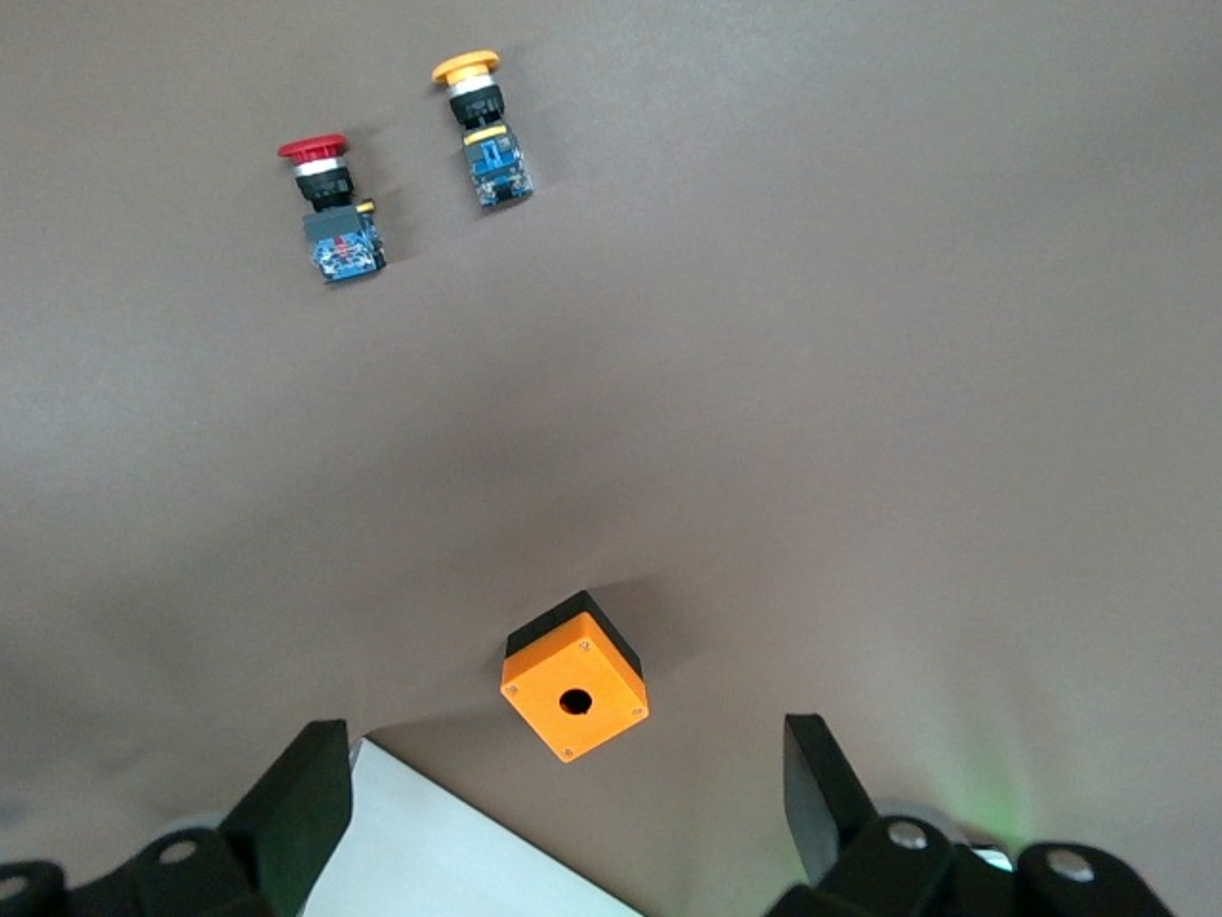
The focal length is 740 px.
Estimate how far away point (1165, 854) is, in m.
0.666
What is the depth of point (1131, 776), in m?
0.632
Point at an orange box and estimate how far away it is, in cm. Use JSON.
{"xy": [569, 677], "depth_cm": 48.9}
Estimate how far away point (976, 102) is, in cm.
44.4
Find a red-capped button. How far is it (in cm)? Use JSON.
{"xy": [316, 148], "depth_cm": 40.4}
